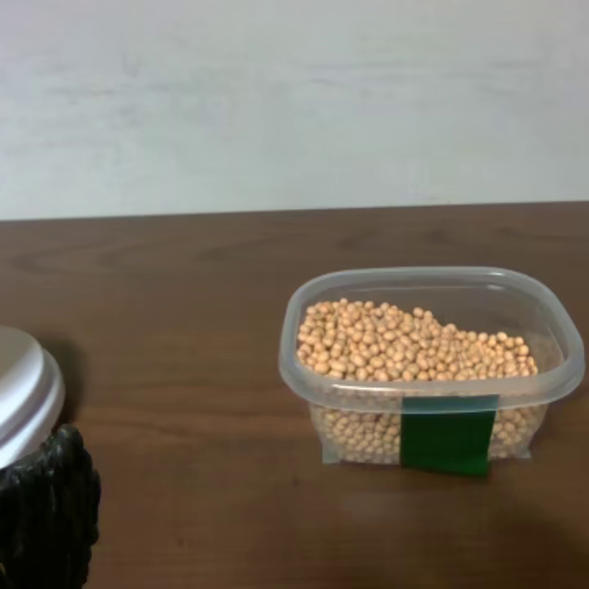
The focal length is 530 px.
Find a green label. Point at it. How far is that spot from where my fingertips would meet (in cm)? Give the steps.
Where the fingertips would meet: at (347, 487), depth ≈ 9.5 cm
Green label: at (445, 439), depth ≈ 26.9 cm
Ahead = object depth - fingertip depth = 26.9 - 9.5 = 17.4 cm
Right of the fingertips ≈ 4.9 cm
Down from the fingertips ≈ 4.0 cm
Straight-line distance = √(ahead² + right² + down²) = √(17.4² + 4.9² + 4.0²) = 18.5 cm
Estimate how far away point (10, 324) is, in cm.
44.0
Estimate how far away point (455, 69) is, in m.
0.527
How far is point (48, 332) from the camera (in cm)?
42.8
